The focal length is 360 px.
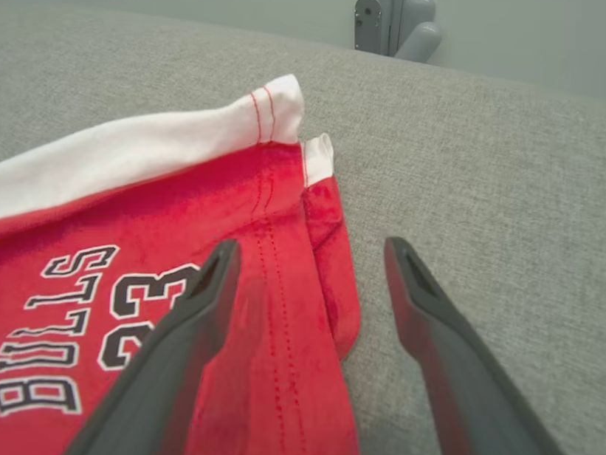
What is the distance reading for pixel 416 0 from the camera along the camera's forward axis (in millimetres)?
443

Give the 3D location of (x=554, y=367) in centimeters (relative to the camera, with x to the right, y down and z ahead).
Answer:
(8.5, 4.7, 12.2)

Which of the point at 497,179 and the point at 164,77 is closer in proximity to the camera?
the point at 497,179

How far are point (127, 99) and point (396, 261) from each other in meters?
0.20

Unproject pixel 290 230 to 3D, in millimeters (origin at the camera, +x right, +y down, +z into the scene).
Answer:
(-4, 1, 138)

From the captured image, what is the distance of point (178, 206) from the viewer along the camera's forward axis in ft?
0.48

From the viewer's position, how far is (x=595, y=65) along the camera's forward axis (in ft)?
1.35

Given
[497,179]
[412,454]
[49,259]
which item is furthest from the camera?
[497,179]

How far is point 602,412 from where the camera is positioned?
114mm

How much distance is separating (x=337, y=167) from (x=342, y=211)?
3.3 cm

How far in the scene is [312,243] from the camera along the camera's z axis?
0.14 meters

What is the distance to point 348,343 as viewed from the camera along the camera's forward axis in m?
0.12

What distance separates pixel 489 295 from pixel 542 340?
2.2 cm

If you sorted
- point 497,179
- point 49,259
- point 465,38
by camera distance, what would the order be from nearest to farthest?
point 49,259 < point 497,179 < point 465,38

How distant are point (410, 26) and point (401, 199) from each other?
0.41 m

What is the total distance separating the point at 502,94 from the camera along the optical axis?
0.20 metres

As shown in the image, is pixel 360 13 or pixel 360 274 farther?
pixel 360 13

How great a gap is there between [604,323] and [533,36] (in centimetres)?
41.9

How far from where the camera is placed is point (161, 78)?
0.23 metres

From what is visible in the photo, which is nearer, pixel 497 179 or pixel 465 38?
pixel 497 179

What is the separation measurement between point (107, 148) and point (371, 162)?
0.12 meters

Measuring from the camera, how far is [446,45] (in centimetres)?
47.1

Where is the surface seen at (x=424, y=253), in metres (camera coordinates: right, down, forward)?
(0.049, 0.011, 0.147)
